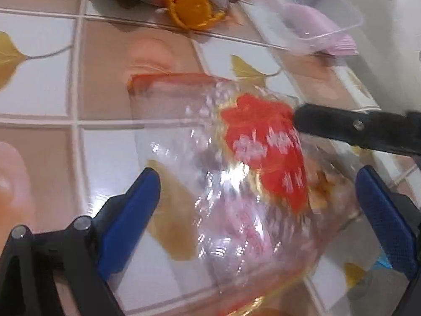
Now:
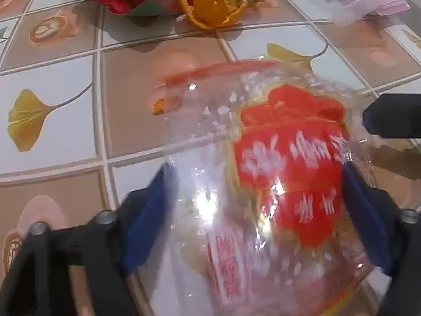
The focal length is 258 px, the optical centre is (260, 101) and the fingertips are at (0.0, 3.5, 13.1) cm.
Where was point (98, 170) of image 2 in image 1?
[66, 129]
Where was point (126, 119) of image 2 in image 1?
[100, 87]
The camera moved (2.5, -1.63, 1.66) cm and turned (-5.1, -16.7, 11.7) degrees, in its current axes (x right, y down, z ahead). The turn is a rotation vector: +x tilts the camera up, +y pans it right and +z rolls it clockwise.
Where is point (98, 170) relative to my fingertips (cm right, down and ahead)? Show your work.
Match in image 1: (66, 129)
Lens distortion: significant, but it mostly cancels in the depth
Without the rotation = (66, 129) rotated by (5.1, 16.7, -11.7) degrees = (171, 129)
Shift in x = 171 - 98 = 73 px
Pixels from centre = 171 - 260 = -89 px
Depth = (focal length × move right - pixels from centre × move ahead) / shift = (258 × 2.5 - (-89) × 1.66) / 73 = (645 - (-147.74)) / 73 = 792.74 / 73 = 10.9 cm
Right of the camera ≈ -8.2 cm
Down from the camera ≈ 3.5 cm
Offset = (right, down, depth) - fingertips = (-8.2, 3.5, 10.9) - (0.0, 3.5, 13.1) = (-8.2, 0.0, -2.2) cm
Between the fingers? no
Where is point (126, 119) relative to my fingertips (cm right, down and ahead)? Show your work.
Match in image 1: (100, 87)
Lens distortion: too large to triangulate
Depth by eye ≈ 14.0 cm
Right of the camera ≈ -8.0 cm
Down from the camera ≈ 1.1 cm
Offset = (right, down, depth) - fingertips = (-8.0, 1.1, 14.0) - (0.0, 3.5, 13.1) = (-8.0, -2.4, 0.9) cm
Between the fingers? no
